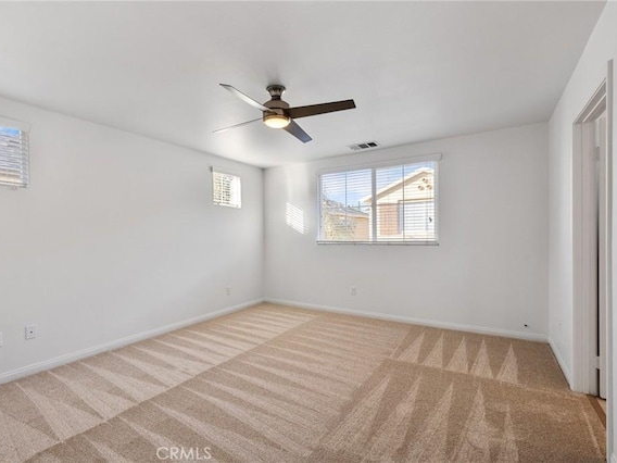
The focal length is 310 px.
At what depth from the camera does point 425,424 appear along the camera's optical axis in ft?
6.84

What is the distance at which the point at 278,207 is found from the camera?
5603 millimetres

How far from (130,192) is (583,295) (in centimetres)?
452

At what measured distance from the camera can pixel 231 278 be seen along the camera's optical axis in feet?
16.6

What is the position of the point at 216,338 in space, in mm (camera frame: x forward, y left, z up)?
(3765, 1125, -1307)

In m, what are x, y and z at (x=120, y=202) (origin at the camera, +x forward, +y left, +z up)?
(3.55, 2.19, 0.33)

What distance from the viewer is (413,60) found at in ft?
7.37

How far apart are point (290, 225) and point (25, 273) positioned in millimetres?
3541

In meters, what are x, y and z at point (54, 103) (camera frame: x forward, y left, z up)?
(2.84, 2.36, 1.19)

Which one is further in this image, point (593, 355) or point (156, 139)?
point (156, 139)

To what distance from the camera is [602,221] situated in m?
2.36

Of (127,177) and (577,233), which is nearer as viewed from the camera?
(577,233)

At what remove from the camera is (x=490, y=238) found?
3918mm

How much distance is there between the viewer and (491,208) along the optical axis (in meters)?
3.91

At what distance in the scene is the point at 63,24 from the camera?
177 centimetres

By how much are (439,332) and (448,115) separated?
2617mm

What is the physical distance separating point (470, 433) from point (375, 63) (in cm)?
258

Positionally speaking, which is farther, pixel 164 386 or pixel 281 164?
pixel 281 164

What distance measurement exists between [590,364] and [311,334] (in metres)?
2.62

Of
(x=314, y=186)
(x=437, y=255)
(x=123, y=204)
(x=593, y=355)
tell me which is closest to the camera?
(x=593, y=355)

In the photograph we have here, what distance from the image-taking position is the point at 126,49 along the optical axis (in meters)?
2.02

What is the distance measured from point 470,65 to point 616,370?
2102 mm

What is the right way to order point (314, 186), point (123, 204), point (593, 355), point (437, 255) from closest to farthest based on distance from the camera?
point (593, 355)
point (123, 204)
point (437, 255)
point (314, 186)
